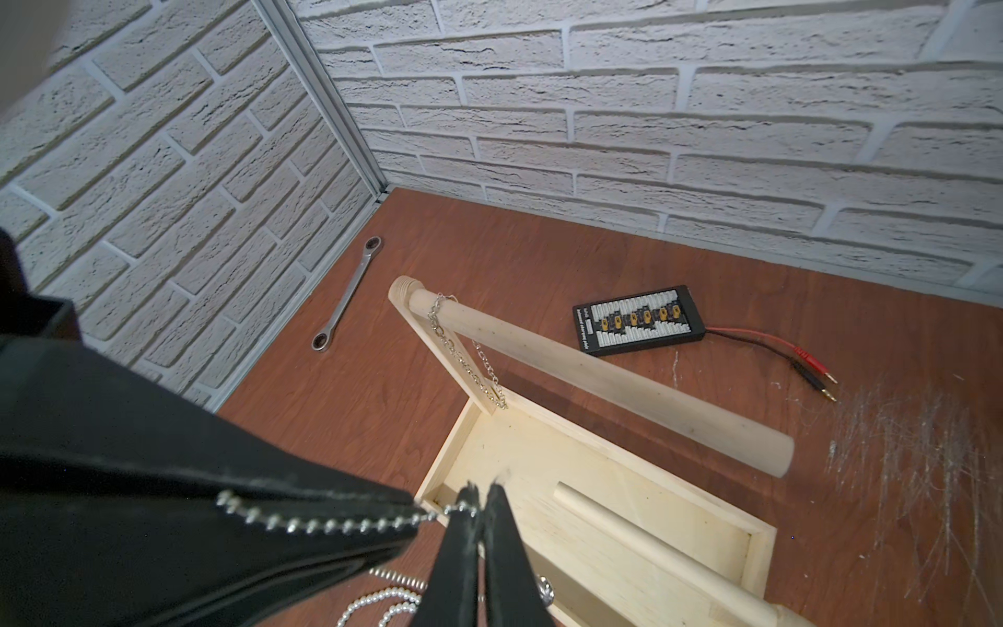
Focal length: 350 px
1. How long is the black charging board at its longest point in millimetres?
About 143 mm
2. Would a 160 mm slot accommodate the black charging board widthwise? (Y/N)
Y
